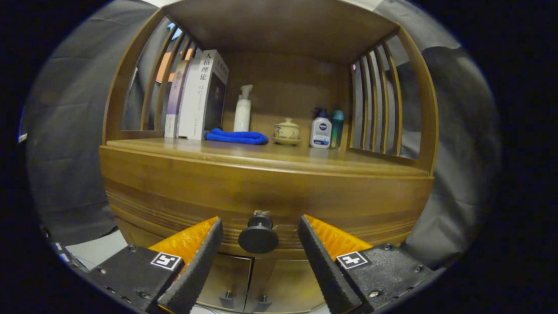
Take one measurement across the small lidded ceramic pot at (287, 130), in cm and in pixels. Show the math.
True span ≈ 7.1 cm
Opposite edges: (274, 129), (300, 133)
Span in the image = √((300 - 274)² + (133 - 129)²) = 26 px
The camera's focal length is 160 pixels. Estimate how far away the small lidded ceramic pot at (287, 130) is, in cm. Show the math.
Distance = focal length × true span / span in the image = 160 × 7.1 / 26 = 43.7 cm
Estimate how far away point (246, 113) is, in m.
0.46
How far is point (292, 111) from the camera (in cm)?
49.5
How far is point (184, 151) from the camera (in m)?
0.17
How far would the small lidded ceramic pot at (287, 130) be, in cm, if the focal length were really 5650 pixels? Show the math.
Distance = focal length × true span / span in the image = 5650 × 7.1 / 26 = 1542.9 cm
